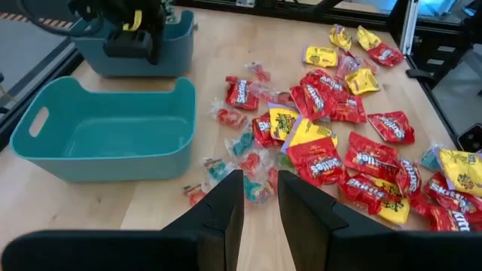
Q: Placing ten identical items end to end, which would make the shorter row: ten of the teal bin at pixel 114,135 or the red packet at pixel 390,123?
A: The red packet
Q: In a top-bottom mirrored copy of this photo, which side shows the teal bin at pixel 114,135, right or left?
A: Left
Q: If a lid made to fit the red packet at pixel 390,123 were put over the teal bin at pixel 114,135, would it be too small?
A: Yes
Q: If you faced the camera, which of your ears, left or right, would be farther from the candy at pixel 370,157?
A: Right
